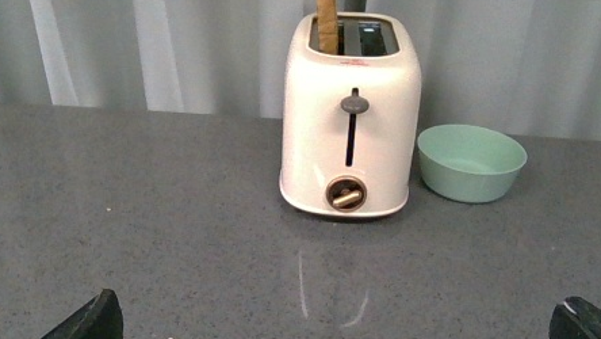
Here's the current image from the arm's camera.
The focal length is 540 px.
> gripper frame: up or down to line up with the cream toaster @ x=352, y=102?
Down.
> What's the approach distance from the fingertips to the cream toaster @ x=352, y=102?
Approximately 14.3 inches.
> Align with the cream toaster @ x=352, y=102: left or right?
Right.
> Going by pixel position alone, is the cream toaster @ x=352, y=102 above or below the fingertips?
Above.
